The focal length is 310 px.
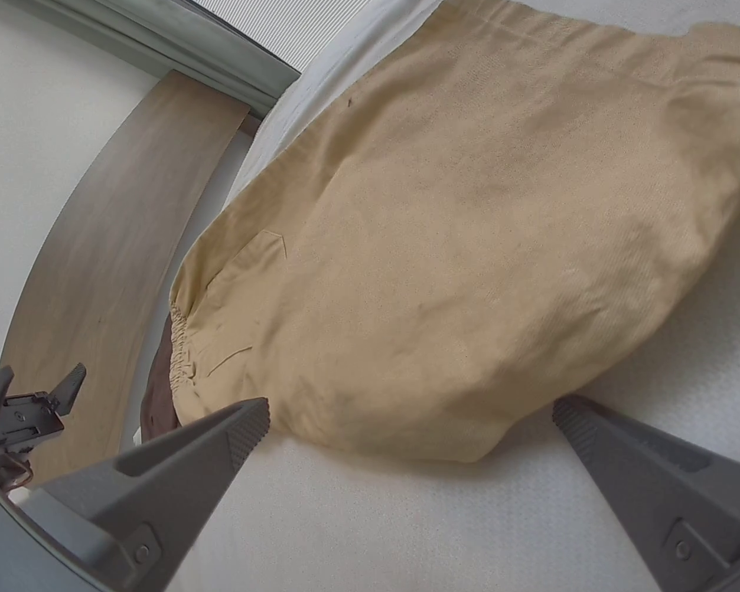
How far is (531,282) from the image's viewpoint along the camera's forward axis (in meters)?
0.076

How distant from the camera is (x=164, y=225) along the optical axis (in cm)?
89.1

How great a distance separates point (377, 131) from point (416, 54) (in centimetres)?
7.1

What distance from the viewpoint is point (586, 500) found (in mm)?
64

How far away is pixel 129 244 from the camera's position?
2.664 feet

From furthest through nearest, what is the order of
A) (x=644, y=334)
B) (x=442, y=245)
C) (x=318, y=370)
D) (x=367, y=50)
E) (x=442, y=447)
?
(x=367, y=50) > (x=318, y=370) > (x=442, y=245) > (x=442, y=447) > (x=644, y=334)

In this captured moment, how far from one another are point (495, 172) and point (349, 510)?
16.8 centimetres

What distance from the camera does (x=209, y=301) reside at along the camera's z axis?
33.9 centimetres

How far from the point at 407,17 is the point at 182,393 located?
1.704 feet

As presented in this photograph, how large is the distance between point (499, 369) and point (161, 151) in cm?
125.1

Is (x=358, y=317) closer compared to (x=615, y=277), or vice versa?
(x=615, y=277)

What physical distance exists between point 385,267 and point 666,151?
0.374 ft

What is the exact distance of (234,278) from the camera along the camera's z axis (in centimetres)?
32.0

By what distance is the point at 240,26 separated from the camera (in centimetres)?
87.3

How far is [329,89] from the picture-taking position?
1.369 feet

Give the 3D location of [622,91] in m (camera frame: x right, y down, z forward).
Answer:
(0.087, -0.069, 0.069)

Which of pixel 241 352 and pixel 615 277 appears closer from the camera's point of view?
pixel 615 277

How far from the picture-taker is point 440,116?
6.19 inches

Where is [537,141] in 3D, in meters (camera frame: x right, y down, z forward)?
(0.064, -0.059, 0.098)

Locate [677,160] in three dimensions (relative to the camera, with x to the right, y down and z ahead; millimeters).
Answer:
(79, -32, 50)

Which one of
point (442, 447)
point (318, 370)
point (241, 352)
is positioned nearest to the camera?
point (442, 447)

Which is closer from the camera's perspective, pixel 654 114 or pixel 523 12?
pixel 654 114

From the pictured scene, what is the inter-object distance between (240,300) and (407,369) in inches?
9.56
